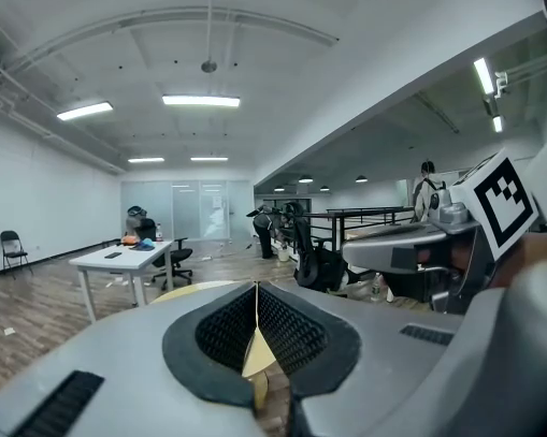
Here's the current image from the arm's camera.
Prompt: What's the depth of the surface at (216,121) in this frame (m)? Roughly is fine. Answer in JSON.
Response: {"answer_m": 4.0}

Prompt: Estimate how far from the lens the surface at (231,175) is. In m, please. Roughly is fine. Answer in JSON.
Response: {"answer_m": 6.0}

Prompt: Camera distance of the surface at (167,111) (m)? Roughly is fine. Answer in JSON.
Response: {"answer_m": 3.1}

Prompt: For this image, is the surface at (116,231) less than 8.1m away from the camera? Answer in JSON.
Response: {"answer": true}

Prompt: distance camera the surface at (153,276)
In m, please. Roughly is fine. Answer in JSON.
Response: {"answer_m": 2.1}

